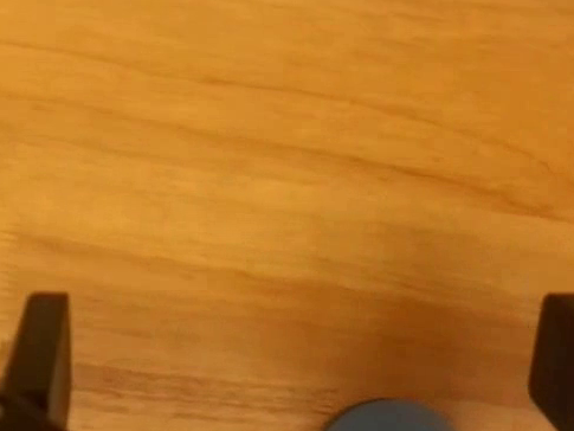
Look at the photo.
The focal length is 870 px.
The 3D distance between the spot at x=360, y=295 and the spot at x=347, y=265 comes to 1.3 centimetres.
The 3D distance between the spot at x=28, y=325 and the spot at x=14, y=304 comes to 19.1 centimetres.
The 3D distance between the spot at x=36, y=126 and the spot at x=281, y=204 comes to 9.3 centimetres.
Looking through the camera, the spot at x=347, y=265 is about 33.1 centimetres away.
The spot at x=115, y=392 sits 33.2 centimetres from the camera.
Measured from the camera, the spot at x=14, y=304 sits behind the spot at x=28, y=325 by 18.1 centimetres.
